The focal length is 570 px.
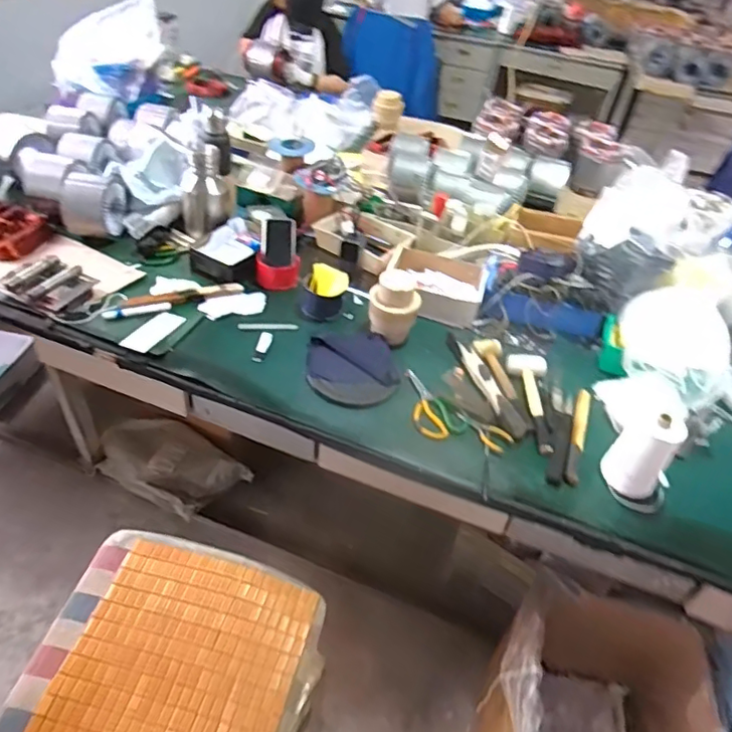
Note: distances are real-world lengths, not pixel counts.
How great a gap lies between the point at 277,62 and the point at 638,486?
2.211 m

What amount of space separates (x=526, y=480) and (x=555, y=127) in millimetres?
1611

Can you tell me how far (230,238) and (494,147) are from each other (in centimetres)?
80.4

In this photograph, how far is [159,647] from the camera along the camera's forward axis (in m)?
0.988

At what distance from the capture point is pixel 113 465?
1.779 metres

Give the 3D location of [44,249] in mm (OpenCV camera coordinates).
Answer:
(-795, -287, 1421)

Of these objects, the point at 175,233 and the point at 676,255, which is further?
the point at 175,233

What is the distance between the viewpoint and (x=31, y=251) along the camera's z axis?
1.434 meters

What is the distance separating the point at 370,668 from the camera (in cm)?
155.9

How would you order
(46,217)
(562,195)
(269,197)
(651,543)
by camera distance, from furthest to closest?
(562,195) > (269,197) > (46,217) > (651,543)

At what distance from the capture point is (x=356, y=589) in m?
1.702

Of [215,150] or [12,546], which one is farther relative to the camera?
[12,546]

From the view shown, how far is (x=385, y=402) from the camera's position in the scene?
3.939ft

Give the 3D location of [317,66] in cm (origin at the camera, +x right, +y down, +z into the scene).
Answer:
(-22.0, -134.9, 259.1)

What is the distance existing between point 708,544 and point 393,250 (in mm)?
967

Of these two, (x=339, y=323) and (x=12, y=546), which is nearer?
(x=339, y=323)

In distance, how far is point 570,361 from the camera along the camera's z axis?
1.359 m

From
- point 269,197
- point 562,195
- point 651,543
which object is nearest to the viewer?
point 651,543

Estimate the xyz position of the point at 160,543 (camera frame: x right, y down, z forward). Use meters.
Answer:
(-0.398, 0.343, 1.110)

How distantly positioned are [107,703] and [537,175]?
6.035 feet

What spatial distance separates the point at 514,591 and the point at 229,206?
131.7cm

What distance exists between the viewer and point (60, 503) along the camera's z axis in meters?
1.778

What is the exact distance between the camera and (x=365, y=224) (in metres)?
1.655
